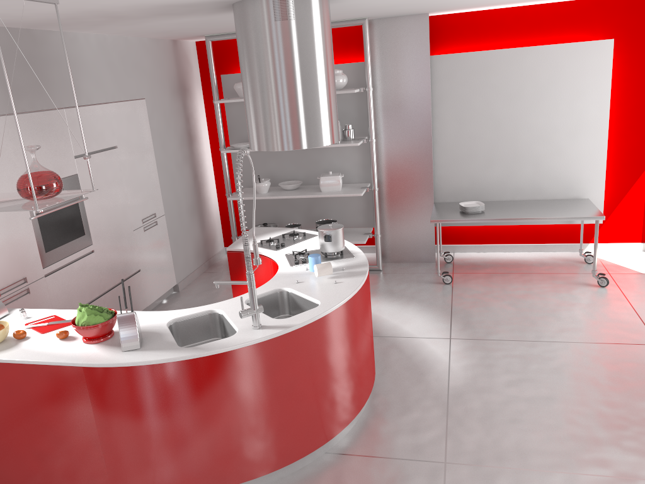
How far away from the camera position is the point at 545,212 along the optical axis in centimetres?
530

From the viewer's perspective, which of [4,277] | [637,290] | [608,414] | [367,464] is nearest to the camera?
[367,464]

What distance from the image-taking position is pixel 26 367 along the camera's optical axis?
110 inches

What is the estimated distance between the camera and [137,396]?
271 centimetres

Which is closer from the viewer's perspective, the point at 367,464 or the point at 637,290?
the point at 367,464

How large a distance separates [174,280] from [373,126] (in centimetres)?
264

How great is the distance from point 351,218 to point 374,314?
161 centimetres

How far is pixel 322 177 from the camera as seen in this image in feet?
19.2

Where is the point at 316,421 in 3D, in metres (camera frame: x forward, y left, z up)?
(3.12, 0.03, -1.00)

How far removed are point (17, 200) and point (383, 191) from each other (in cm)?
398

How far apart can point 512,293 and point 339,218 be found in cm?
211

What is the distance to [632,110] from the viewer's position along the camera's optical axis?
5662 millimetres

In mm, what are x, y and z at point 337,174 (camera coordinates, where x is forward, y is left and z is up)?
(5928, -157, 719)

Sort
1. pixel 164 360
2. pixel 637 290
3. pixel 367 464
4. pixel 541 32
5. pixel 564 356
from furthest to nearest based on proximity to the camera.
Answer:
pixel 541 32 > pixel 637 290 > pixel 564 356 > pixel 367 464 > pixel 164 360

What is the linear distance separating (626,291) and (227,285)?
12.9 feet

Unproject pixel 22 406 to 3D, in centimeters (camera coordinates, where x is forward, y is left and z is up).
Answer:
(288, 154, -85)

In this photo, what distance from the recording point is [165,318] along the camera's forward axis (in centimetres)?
313

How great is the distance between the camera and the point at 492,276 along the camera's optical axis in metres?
5.69

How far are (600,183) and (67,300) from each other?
509cm

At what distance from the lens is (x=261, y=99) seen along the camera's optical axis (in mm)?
3644

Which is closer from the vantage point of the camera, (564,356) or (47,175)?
(47,175)

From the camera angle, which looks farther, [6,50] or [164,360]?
[6,50]

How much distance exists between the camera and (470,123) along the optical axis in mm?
5776
